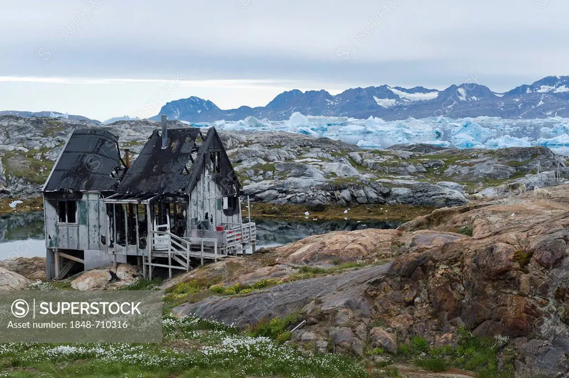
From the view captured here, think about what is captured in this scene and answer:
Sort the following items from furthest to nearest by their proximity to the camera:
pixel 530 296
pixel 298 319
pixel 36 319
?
pixel 36 319 > pixel 298 319 > pixel 530 296

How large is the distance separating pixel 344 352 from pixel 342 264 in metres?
9.87

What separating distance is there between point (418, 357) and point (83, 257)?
2972 cm

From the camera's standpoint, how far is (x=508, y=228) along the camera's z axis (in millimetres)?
21156

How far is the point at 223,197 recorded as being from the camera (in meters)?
41.8

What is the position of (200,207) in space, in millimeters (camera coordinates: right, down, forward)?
(-5885, 1271, 38875)

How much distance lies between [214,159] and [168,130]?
167 inches

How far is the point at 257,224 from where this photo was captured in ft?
260

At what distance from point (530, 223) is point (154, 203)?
23307 mm

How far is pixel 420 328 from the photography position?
1803 cm

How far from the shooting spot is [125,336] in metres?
21.3

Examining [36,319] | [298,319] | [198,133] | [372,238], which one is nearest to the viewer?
[298,319]

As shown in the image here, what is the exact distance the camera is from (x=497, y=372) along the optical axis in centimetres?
1530

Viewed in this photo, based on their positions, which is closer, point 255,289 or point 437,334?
point 437,334

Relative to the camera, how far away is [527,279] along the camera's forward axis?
16.7 metres

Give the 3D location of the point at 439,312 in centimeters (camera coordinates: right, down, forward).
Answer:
(512, 408, 1822)

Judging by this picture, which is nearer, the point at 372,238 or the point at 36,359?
the point at 36,359

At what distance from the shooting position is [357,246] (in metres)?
30.7

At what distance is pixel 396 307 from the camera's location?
19.2 metres

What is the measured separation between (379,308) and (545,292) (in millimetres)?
5510

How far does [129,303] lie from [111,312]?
200 cm

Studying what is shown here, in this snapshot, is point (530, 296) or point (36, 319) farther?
point (36, 319)

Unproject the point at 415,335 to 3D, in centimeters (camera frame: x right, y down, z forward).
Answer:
(424, 472, 1783)
